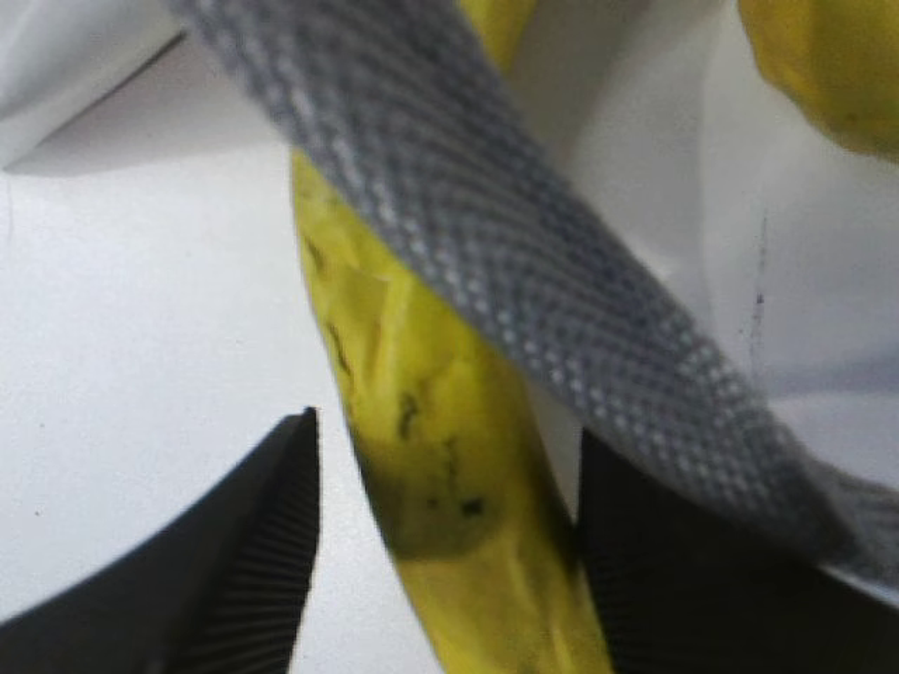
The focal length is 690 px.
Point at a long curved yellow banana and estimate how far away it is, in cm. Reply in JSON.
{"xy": [467, 504], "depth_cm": 10.7}
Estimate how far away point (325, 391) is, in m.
0.16
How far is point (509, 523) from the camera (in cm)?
10.7
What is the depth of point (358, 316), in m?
0.10
